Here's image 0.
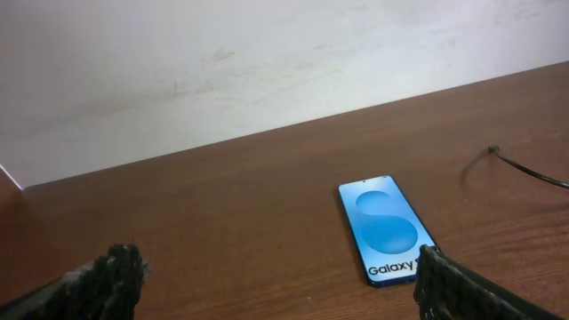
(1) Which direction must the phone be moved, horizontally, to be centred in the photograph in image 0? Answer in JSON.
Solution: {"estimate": "left"}
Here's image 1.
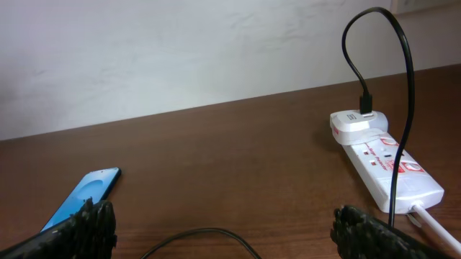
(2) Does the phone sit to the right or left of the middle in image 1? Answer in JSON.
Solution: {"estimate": "left"}
